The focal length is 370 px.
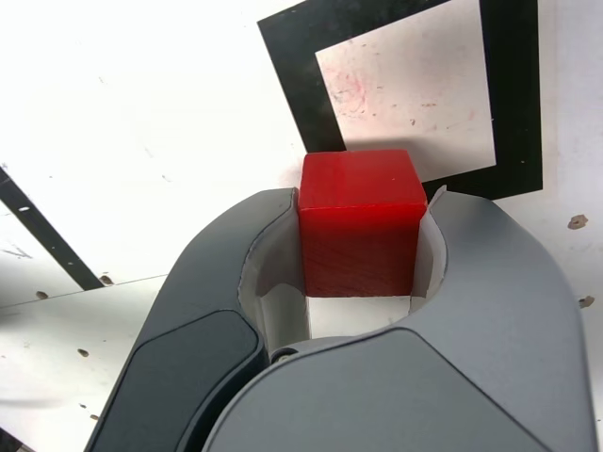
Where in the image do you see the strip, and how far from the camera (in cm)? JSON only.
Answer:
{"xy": [42, 235], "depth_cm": 23.3}

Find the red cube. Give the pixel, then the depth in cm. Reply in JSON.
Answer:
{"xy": [360, 221], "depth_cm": 11.3}

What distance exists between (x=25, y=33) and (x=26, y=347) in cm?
27.1

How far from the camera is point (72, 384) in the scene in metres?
0.342

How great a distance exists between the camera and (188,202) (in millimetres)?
201

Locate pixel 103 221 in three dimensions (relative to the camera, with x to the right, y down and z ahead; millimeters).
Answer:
(-117, -3, 218)

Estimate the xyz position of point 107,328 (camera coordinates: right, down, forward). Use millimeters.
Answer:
(-146, 78, 280)

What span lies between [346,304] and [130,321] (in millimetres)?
162

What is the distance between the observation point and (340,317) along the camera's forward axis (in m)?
0.233

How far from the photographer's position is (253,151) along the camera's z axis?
6.98 inches

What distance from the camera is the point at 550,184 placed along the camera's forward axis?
0.164 meters

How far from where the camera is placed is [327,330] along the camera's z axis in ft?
0.792

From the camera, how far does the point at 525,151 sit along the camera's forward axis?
157 mm

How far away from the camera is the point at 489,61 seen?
14.1 cm

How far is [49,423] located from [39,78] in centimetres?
40.0

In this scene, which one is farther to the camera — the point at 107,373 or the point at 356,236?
the point at 107,373

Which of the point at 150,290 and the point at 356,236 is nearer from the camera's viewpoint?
the point at 356,236

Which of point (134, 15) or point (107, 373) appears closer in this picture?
point (134, 15)

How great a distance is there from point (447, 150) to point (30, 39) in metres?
0.192
